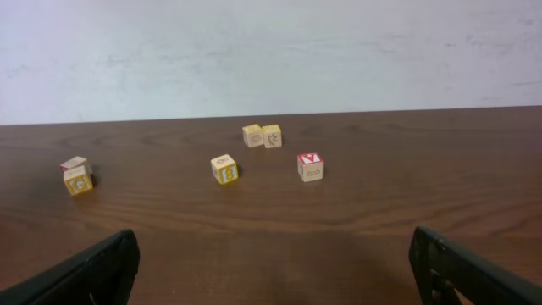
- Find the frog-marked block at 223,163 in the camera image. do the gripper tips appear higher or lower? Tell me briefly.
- In the camera image, the gripper tips appear lower than the frog-marked block at 223,163.
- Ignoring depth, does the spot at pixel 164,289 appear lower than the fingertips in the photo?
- Yes.
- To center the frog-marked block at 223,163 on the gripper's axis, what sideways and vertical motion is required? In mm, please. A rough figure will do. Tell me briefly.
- It's 67 millimetres to the left and 110 millimetres down.
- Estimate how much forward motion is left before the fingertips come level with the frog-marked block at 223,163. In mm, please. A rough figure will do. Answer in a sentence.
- The gripper's remaining advance to be level with the frog-marked block at 223,163 is 281 millimetres.
